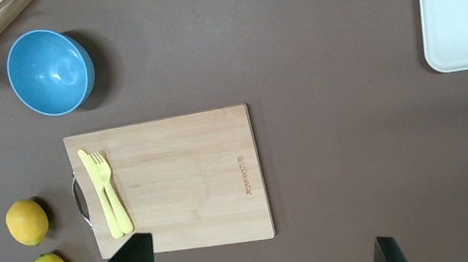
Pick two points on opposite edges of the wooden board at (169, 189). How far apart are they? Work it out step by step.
Real size ≈ 23.5 cm
Endpoints: (157, 121), (180, 248)
Size in pixels = √((180 - 157)² + (248 - 121)²) = 129 px
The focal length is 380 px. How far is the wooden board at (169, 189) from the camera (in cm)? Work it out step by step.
Depth = focal length × real size / size in pixels = 380 × 23.5 / 129 = 69.2 cm
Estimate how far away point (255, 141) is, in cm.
63.0
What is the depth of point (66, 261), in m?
0.717
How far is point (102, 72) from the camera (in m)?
0.631
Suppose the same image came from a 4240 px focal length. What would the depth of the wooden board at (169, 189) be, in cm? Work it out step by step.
Depth = focal length × real size / size in pixels = 4240 × 23.5 / 129 = 772.4 cm
